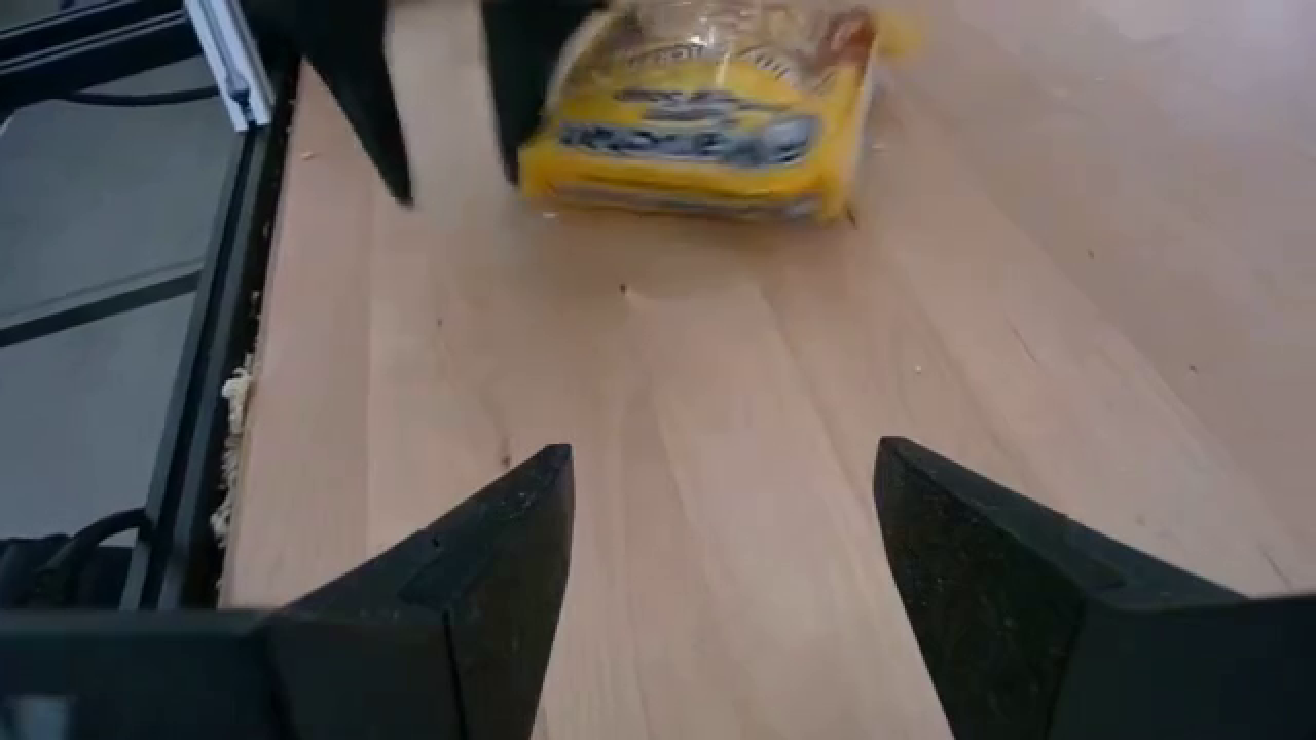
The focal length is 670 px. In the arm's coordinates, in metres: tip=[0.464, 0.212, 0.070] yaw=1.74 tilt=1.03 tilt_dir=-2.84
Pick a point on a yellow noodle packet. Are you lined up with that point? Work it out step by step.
Yellow noodle packet: at (704, 107)
Going straight down, the gripper lands at: (759, 626)
Offset right in the picture ≈ 0.000 m
Offset up in the picture ≈ 0.188 m
Picture right, in the arm's axes = (cos(yaw), sin(yaw)) = (cos(1.74), sin(1.74)) = (-0.168, 0.986)
Picture up, in the arm's axes = (-sin(yaw), cos(yaw)) = (-0.986, -0.168)
Move = offset right * picture right + offset up * picture up = 0.000 * (-0.168, 0.986) + 0.188 * (-0.986, -0.168) = (-0.185, -0.032) m
New position = tip + move = (0.464, 0.212) + (-0.185, -0.032) = (0.279, 0.180) m
Length of the move = sqrt((-0.185)^2 + (-0.032)^2) = 0.188 m
Lined up (within 0.02 m)? 0.188 >= 0.02, so no
